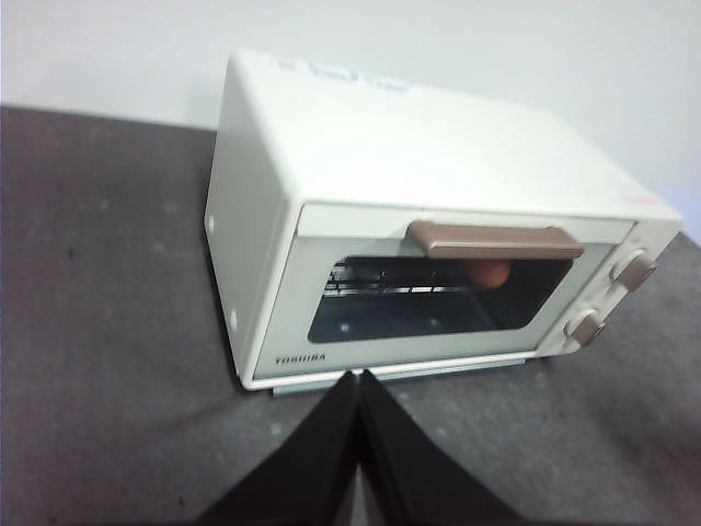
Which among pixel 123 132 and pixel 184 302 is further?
pixel 123 132

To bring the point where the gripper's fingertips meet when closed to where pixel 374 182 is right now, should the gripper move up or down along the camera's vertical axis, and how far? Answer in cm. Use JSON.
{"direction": "up", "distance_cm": 8.0}

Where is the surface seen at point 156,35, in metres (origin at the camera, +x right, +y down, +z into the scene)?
(-0.250, -0.282, 0.617)

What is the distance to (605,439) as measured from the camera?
1.617 feet

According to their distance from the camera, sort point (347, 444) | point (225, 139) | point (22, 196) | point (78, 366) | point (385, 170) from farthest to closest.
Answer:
1. point (22, 196)
2. point (225, 139)
3. point (78, 366)
4. point (385, 170)
5. point (347, 444)

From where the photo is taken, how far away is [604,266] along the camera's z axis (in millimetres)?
440

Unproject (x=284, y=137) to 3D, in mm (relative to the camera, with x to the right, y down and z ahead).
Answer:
(-47, -80, 315)

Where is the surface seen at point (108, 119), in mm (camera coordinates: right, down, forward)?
(-329, -189, 660)

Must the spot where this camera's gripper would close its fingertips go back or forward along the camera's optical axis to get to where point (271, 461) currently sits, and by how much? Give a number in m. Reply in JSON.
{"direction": "back", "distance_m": 0.042}

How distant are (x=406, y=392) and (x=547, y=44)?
58.4 centimetres

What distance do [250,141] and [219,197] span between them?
0.350 feet

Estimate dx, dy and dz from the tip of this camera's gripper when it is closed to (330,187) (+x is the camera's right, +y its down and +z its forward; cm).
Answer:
(-1.7, -7.3, 16.2)

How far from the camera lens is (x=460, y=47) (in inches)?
28.60

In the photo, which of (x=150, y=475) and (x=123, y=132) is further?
(x=123, y=132)

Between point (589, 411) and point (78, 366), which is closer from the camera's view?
point (78, 366)

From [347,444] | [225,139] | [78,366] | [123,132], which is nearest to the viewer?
[347,444]

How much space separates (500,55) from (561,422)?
1.747 feet

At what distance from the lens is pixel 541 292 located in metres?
0.44

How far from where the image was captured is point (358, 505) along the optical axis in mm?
360

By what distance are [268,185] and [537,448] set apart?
34.3 cm

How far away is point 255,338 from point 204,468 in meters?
0.10

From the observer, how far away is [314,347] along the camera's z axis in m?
0.38

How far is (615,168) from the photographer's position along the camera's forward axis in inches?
18.87

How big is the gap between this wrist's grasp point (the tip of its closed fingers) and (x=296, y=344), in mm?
250

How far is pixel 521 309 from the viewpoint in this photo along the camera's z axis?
1.483 ft

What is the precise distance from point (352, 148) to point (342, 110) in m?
0.06

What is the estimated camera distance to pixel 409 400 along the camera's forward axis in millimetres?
454
